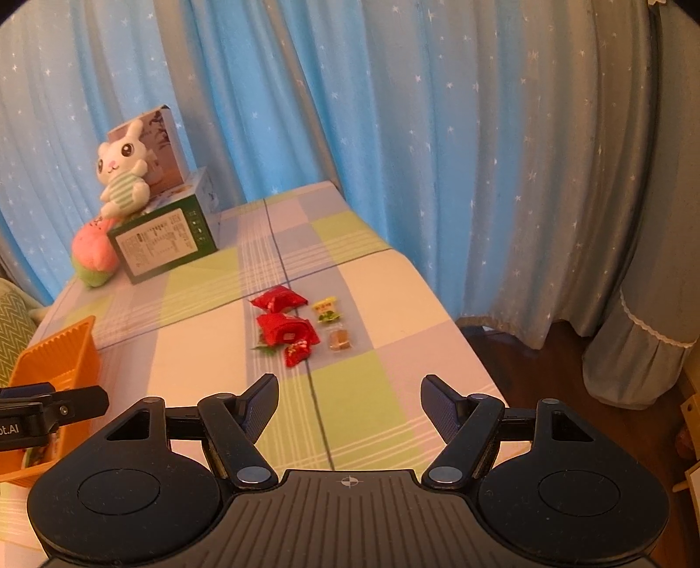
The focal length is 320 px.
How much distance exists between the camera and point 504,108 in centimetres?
69.8

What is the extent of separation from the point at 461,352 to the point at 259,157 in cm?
77.1

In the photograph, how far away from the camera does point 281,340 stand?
36.6 cm

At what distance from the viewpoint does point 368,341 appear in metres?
0.368

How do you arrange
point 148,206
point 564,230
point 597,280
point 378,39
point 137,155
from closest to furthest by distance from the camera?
1. point 137,155
2. point 148,206
3. point 378,39
4. point 564,230
5. point 597,280

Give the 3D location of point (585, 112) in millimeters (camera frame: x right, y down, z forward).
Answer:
(624, -501, 584)

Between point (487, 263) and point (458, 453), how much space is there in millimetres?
1113

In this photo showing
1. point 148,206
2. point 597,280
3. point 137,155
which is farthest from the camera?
point 597,280

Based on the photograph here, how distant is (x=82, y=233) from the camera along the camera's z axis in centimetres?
55.7

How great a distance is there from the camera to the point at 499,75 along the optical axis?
62.5 cm

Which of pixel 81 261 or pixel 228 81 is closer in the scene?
pixel 81 261

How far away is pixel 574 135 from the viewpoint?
65.3 centimetres

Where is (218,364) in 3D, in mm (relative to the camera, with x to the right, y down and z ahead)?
(-160, 76, 378)

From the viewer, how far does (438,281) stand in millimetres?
1076

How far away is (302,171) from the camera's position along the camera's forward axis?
84.2 cm

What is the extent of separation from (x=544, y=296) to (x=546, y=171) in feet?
1.496

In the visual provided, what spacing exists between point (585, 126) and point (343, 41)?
0.662 meters

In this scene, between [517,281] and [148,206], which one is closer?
[148,206]

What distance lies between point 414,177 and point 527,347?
2.827ft

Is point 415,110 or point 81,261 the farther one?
point 415,110

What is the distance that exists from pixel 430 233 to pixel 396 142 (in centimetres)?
28.6

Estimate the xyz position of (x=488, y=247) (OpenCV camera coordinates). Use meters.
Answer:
(0.466, -0.185, 1.017)

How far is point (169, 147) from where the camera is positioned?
0.562m
